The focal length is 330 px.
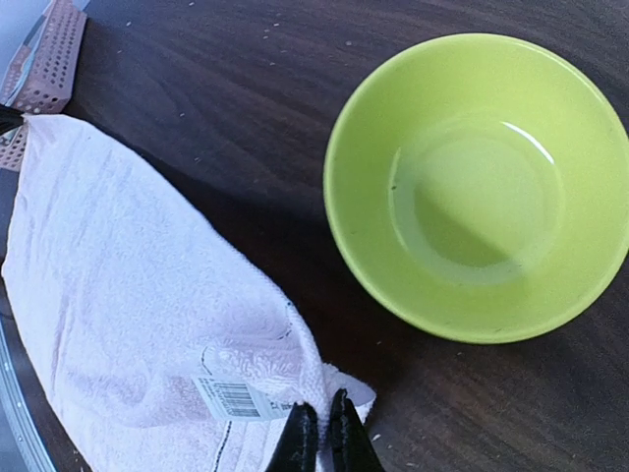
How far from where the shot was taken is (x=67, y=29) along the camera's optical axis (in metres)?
0.37

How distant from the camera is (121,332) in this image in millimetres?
211

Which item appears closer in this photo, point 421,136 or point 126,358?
point 421,136

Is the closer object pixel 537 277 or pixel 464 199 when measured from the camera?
pixel 537 277

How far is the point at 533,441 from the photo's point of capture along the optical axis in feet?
0.37

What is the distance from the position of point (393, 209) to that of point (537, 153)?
2.75 inches

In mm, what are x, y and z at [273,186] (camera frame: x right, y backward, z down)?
(-26, -189, -27)

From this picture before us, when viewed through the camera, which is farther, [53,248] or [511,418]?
[53,248]

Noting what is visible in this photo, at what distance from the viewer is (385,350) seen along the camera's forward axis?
0.15 metres

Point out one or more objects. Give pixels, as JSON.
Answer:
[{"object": "barcode label", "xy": [231, 396]}]

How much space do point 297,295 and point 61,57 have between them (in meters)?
0.51

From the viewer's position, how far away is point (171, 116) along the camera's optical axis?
241 millimetres

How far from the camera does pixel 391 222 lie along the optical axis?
0.459 ft

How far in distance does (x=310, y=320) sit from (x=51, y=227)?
319mm

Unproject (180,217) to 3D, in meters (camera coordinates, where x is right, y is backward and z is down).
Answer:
(-0.090, -0.202, -0.010)

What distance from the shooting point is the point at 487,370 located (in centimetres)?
12.9

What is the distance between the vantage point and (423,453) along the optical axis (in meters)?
0.13

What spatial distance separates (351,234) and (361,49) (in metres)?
0.13
